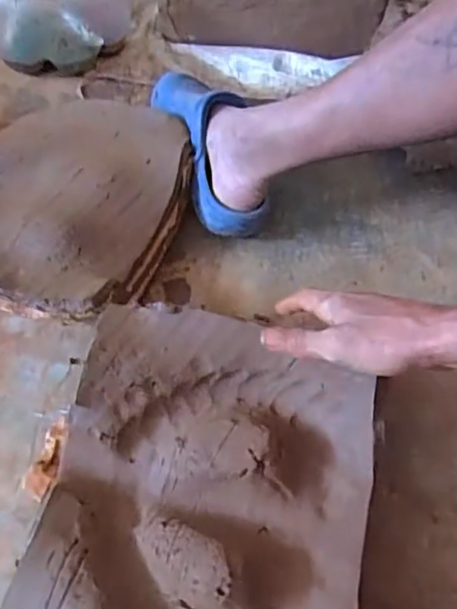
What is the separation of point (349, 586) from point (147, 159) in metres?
0.474

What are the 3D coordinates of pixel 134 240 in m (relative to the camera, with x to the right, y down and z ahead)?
(-0.101, -0.069, 0.605)

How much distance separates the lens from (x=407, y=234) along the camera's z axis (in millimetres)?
697

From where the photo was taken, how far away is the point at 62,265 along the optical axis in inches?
22.78

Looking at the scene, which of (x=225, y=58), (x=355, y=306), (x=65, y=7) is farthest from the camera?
(x=225, y=58)

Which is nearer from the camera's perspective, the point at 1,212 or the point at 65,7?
the point at 1,212

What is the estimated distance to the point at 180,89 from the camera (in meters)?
0.724

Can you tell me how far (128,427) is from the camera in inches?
19.43

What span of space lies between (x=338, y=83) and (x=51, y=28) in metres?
0.467

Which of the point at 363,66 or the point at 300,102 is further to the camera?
the point at 300,102

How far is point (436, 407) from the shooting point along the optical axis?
0.571m

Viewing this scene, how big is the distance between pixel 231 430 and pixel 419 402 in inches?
8.13

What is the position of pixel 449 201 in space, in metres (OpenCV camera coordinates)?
(0.278, -0.130, 0.736)

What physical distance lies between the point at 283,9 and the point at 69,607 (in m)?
0.811

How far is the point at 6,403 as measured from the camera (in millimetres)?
557

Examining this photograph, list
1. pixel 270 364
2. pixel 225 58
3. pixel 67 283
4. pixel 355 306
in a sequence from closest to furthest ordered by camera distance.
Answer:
pixel 355 306
pixel 270 364
pixel 67 283
pixel 225 58

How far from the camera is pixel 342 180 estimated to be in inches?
29.84

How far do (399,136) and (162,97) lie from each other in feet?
1.109

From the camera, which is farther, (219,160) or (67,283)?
(219,160)

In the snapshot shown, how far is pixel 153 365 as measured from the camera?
49.8 centimetres

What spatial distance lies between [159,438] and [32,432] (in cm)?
13.7

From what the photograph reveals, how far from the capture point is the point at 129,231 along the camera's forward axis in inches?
24.02

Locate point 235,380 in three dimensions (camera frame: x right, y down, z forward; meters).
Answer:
(0.006, 0.068, 0.521)
